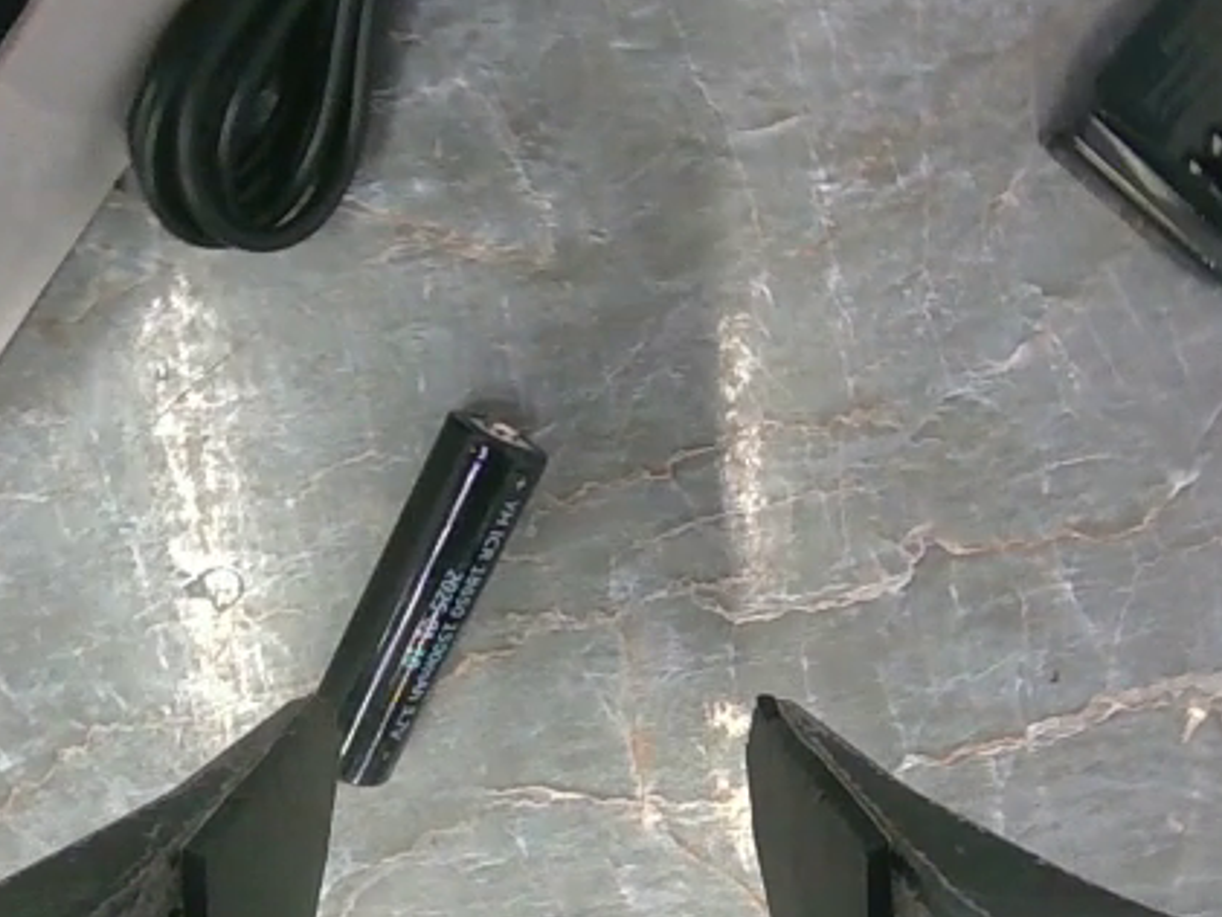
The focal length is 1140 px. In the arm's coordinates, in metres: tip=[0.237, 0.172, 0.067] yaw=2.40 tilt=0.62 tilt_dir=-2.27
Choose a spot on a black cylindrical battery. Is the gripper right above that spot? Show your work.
Black cylindrical battery: pixel (468, 497)
Spot straight below the gripper: (554, 602)
Offset right in the image ~ -0.013 m
Offset up in the image ~ 0.022 m
Image right, in the arm's axes = (cos(yaw), sin(yaw)) = (cos(2.40), sin(2.40)) = (-0.737, 0.675)
Image up, in the arm's axes = (-sin(yaw), cos(yaw)) = (-0.675, -0.737)
Move = offset right * image right + offset up * image up = -0.013 * (-0.737, 0.675) + 0.022 * (-0.675, -0.737) = (-0.005, -0.025) m
New position = tip + move = (0.237, 0.172) + (-0.005, -0.025) = (0.232, 0.147) m
Distance to move = sqrt((-0.005)**2 + (-0.025)**2) = 0.025 m
Lined up (within 0.02 m)? 0.025 >= 0.02, so no
